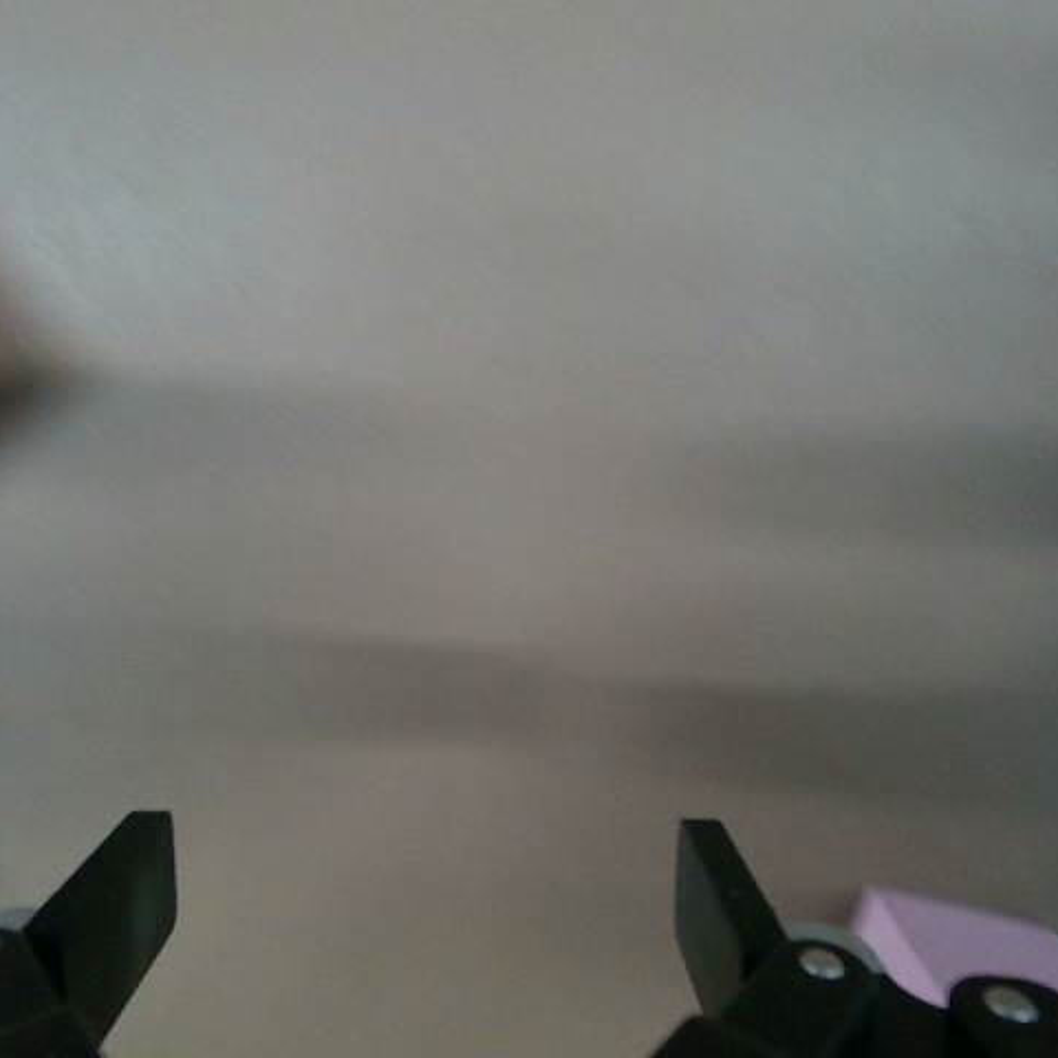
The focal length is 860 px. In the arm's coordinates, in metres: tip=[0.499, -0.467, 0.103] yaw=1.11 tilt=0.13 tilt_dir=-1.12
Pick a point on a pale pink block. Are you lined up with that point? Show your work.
Pale pink block: pixel (931, 946)
Spot straight below the gripper: (475, 670)
Gap right in the picture ≈ 0.136 m
Gap up in the picture ≈ -0.078 m
Picture right, in the arm's axes = (cos(yaw), sin(yaw)) = (cos(1.11), sin(1.11)) = (0.445, 0.896)
Picture up, in the arm's axes = (-sin(yaw), cos(yaw)) = (-0.896, 0.445)
Move = gap right × picture right + gap up × picture up = 0.136 × (0.445, 0.896) + (-0.078) × (-0.896, 0.445) = (0.130, 0.087) m
Target = tip + move = (0.499, -0.467) + (0.130, 0.087) = (0.629, -0.380) m
Distance to move = √(0.130² + 0.087²) = 0.156 m
Lined up (within 0.02 m)? 0.156 ≥ 0.02, so no
